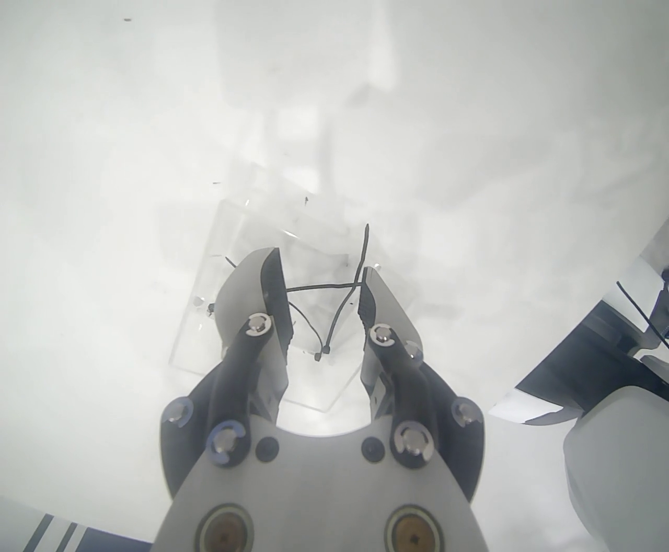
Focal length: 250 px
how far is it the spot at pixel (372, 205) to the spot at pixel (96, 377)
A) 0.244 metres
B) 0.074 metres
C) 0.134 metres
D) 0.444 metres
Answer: A) 0.244 metres
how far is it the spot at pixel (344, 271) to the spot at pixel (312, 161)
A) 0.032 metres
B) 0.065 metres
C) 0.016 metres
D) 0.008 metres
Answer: B) 0.065 metres
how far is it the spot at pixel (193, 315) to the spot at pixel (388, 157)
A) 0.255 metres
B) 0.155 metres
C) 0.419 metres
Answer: B) 0.155 metres
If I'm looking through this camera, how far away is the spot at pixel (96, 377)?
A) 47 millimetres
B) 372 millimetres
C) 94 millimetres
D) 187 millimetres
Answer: D) 187 millimetres
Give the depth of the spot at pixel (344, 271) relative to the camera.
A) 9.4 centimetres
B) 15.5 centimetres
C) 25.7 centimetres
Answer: B) 15.5 centimetres
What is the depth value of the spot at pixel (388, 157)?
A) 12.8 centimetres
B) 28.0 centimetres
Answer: A) 12.8 centimetres
